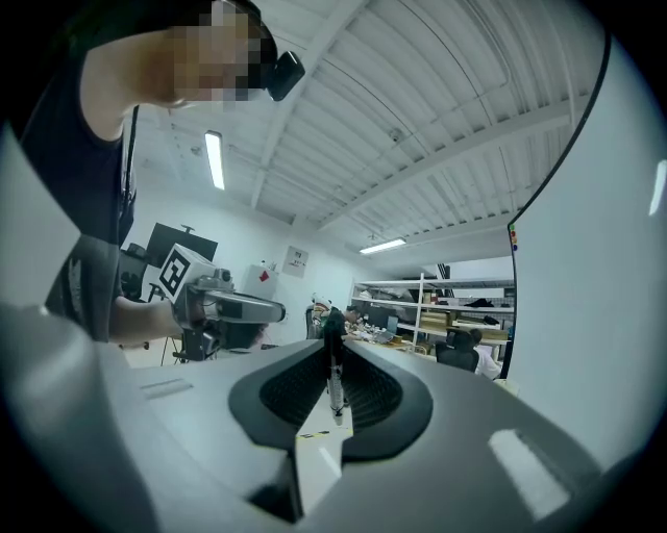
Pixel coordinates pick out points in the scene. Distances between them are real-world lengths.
Operator: Give me the direct distance from point x=325, y=231 to point x=344, y=277. Reply in plain English.
Robot: The Euclidean distance from point x=325, y=231 to point x=344, y=277 measures 4 ft.
Operator: What's the distance between point x=341, y=244 and point x=195, y=202? Reply in plain English.
Robot: The vector from point x=341, y=244 to point x=195, y=202 has a length of 10 ft.
Operator: How far off is point x=256, y=159 from whoever took this picture? Reply in plain English.
Robot: From the viewpoint of this photo, point x=256, y=159 is 6 ft away.
